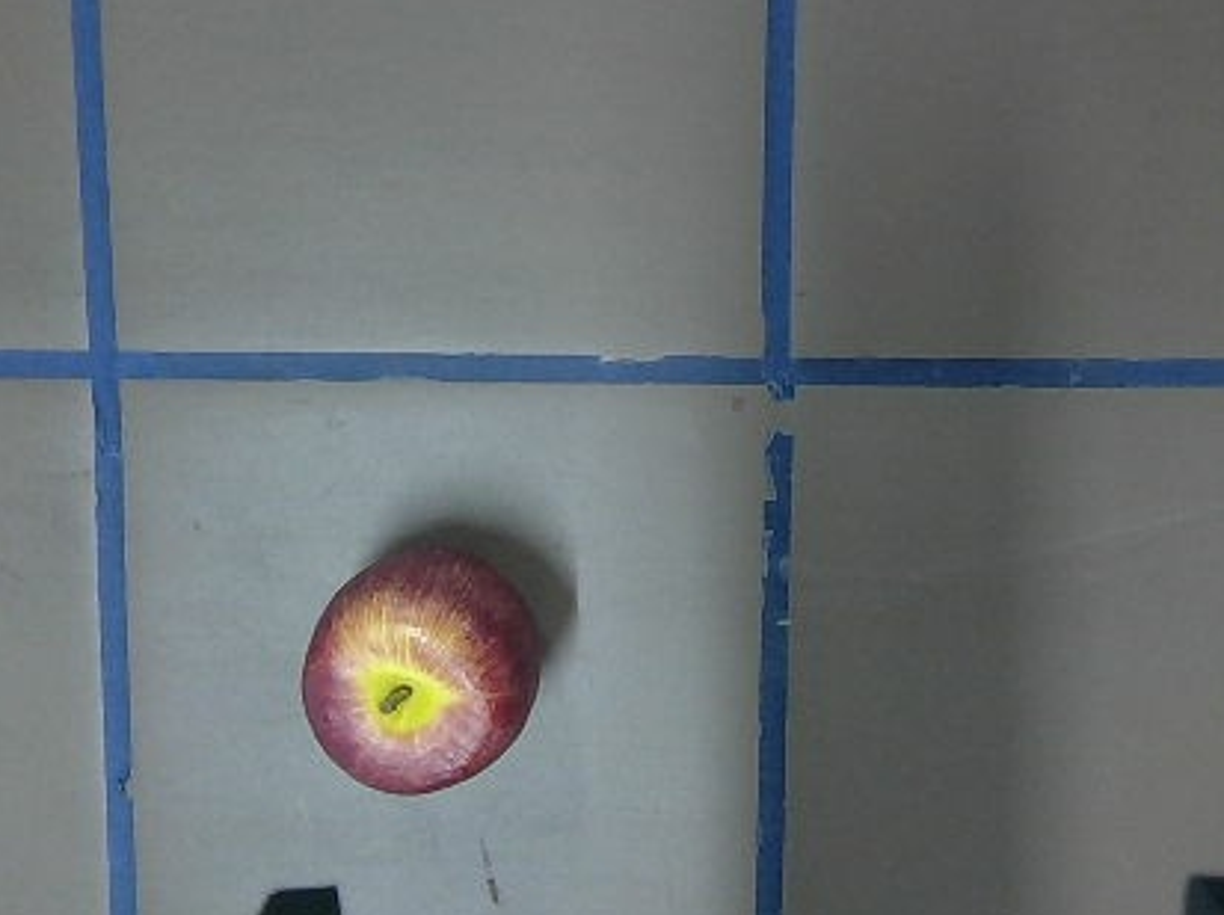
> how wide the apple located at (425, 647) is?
3.2 inches
